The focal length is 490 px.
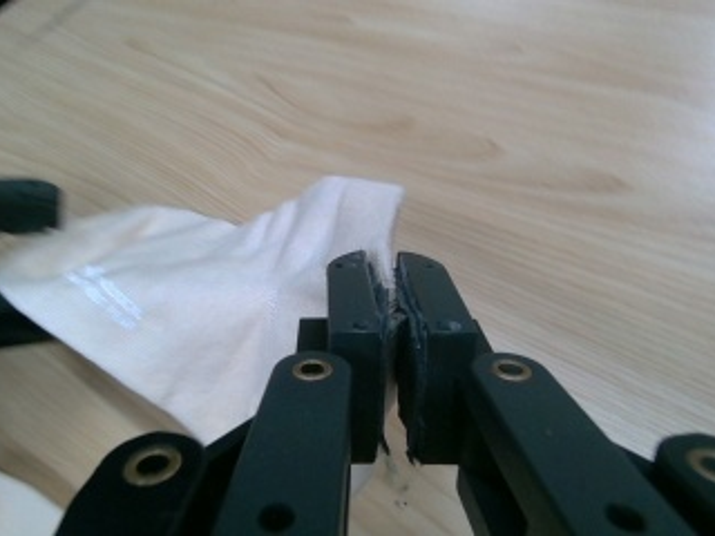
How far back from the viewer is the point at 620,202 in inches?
6.99

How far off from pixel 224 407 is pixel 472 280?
9.5cm

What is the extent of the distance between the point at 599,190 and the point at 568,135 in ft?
0.100

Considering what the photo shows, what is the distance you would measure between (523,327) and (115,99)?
0.257 meters

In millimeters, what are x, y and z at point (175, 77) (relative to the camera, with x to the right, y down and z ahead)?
(-106, -111, 277)

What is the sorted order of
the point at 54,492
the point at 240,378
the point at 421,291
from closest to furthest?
the point at 421,291 → the point at 240,378 → the point at 54,492

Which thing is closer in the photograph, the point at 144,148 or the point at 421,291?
the point at 421,291

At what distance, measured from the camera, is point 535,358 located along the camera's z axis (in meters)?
0.154

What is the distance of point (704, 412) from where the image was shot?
0.452 ft

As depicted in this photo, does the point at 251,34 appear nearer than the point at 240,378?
No

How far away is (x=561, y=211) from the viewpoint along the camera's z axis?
0.592ft

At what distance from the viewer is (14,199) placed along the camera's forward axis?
187 mm

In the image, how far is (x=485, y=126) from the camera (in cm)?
21.0

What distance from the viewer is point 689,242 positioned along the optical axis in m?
0.164

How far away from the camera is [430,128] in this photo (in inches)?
8.46

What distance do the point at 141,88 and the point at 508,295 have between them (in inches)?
9.39

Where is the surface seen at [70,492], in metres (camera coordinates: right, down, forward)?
(-0.097, 0.076, 0.161)
